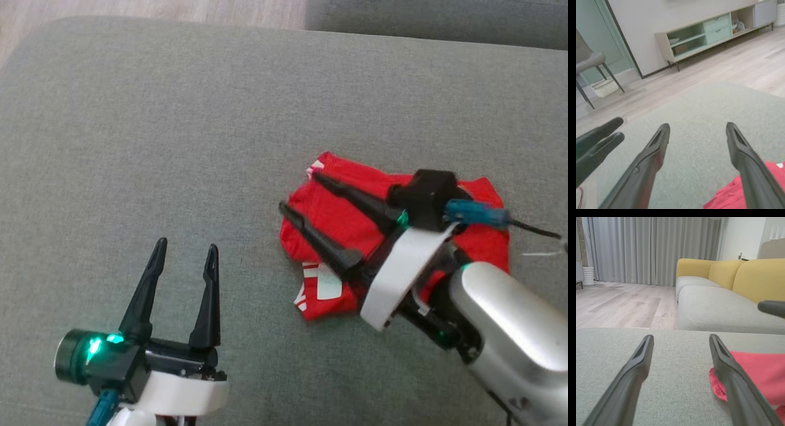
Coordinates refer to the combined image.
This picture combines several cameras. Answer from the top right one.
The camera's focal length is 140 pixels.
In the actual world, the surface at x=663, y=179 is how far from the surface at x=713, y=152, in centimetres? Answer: 10
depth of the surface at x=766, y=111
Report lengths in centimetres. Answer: 31
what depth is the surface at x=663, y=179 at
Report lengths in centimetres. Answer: 25
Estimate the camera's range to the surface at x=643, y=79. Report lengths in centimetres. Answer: 219
